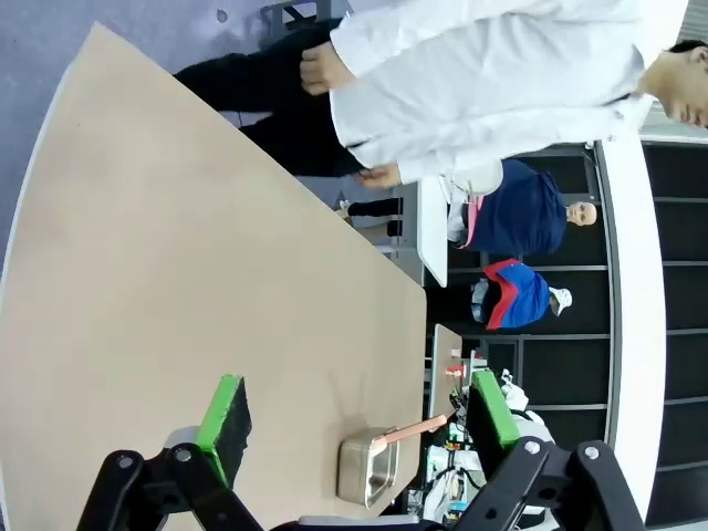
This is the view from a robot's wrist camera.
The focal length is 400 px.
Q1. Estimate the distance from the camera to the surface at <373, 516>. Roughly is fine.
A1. 0.8 metres

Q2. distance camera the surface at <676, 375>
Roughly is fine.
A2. 3.3 metres

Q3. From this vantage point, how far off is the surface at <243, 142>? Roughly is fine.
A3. 0.4 metres

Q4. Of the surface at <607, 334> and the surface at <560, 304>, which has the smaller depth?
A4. The surface at <560, 304>

